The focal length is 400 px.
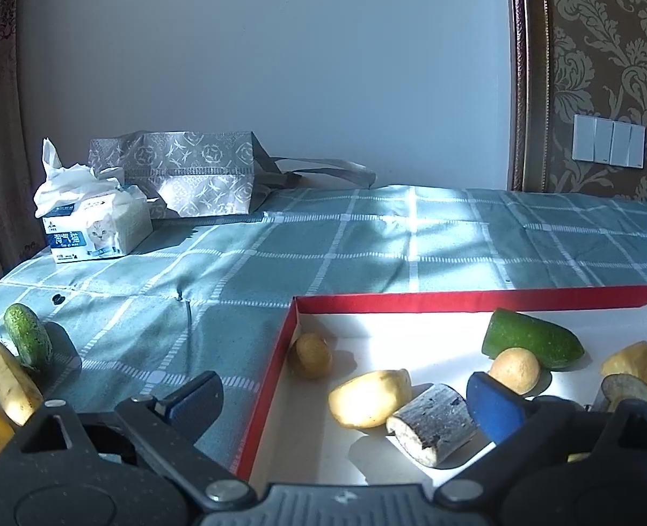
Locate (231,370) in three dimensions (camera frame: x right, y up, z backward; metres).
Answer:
(-0.064, -0.074, -0.266)

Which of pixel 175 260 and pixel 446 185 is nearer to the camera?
pixel 175 260

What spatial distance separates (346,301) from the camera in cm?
28.7

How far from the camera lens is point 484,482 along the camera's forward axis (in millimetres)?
59

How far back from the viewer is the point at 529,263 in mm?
387

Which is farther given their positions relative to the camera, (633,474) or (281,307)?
(281,307)

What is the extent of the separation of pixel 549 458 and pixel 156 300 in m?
0.360

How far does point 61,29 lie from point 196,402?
115.0cm

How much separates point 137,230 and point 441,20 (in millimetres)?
623

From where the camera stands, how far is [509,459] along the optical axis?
0.064 meters

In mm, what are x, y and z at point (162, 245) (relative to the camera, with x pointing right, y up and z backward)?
(-212, 24, -498)

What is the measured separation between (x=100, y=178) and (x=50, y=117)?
0.655m

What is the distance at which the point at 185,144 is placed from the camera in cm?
53.9

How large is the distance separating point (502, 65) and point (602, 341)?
0.557m

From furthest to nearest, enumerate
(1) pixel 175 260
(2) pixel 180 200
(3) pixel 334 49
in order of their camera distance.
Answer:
(3) pixel 334 49 > (2) pixel 180 200 > (1) pixel 175 260

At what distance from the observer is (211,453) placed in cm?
19.8

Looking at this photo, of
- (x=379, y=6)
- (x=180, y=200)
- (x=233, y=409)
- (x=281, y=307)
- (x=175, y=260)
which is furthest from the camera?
(x=379, y=6)

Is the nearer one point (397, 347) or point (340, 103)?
point (397, 347)

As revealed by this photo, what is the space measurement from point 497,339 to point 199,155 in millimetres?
468

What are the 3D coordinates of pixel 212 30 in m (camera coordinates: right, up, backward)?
(-0.244, 0.501, -0.740)

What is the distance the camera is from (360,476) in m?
0.181

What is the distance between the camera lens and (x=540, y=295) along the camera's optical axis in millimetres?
273

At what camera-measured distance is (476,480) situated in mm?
59
